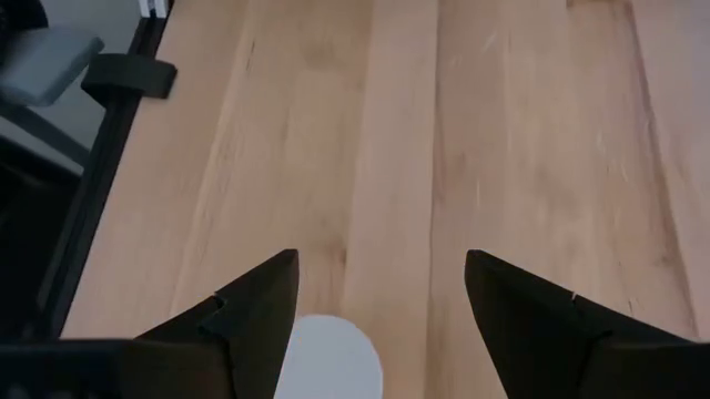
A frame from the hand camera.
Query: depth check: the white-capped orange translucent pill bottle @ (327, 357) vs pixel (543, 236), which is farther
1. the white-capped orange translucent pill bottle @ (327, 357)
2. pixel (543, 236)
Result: 2.
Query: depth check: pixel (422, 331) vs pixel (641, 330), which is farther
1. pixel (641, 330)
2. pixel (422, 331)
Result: 2.
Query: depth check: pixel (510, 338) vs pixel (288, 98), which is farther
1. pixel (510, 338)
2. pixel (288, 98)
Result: 2.
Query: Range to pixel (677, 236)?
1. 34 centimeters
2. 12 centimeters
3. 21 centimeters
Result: 3.
